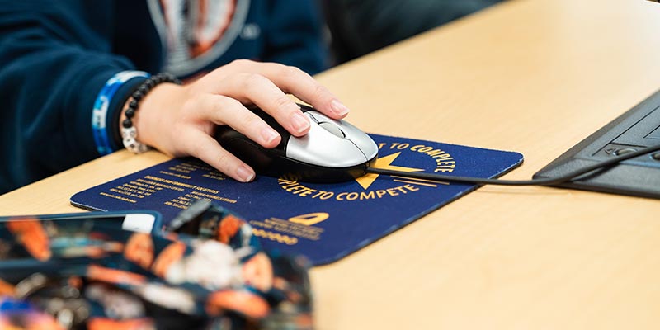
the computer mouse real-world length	0.096m
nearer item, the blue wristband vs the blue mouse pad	the blue mouse pad
